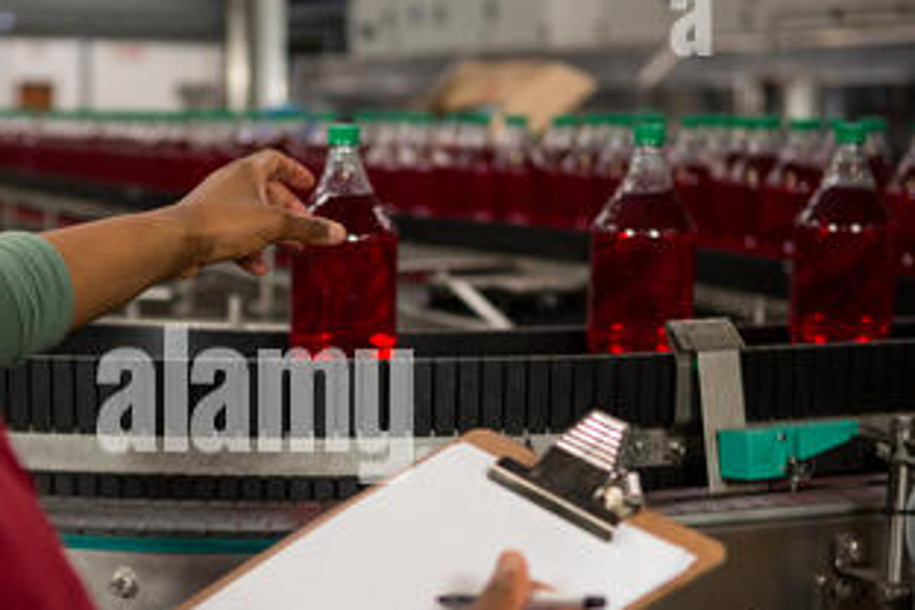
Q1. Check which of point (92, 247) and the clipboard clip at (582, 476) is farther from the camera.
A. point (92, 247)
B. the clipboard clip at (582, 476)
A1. A

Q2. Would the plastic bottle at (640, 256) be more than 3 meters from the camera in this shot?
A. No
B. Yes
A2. A

